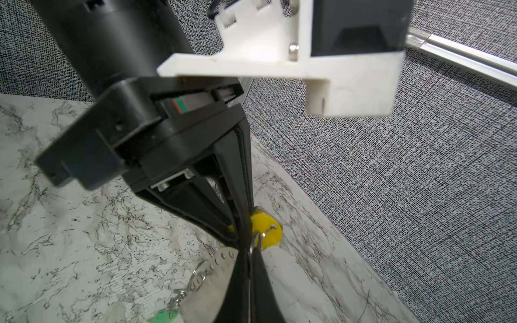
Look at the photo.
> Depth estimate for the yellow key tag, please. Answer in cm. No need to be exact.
12
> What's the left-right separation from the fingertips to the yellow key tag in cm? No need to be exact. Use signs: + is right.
1
